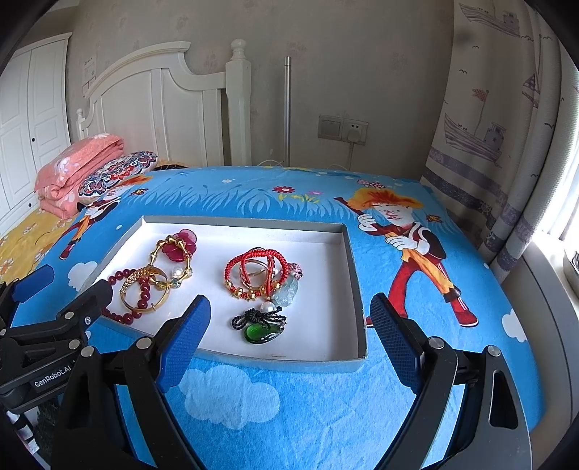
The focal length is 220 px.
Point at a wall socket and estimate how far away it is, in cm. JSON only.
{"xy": [332, 128], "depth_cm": 71.6}
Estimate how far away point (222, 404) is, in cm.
13.0
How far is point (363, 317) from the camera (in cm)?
16.2
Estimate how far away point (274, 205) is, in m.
0.364
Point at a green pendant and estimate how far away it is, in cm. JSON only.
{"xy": [256, 333], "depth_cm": 17.4}
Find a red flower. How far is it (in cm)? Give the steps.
Position in the image: (280, 189)
Opposite edges: (272, 189), (294, 189)
Apparent span = 294 - 272 = 22 px
Actual span ≈ 4.2 cm
Distance = focal length * actual span / apparent span = 220 * 4.2 / 22 = 42.0 cm
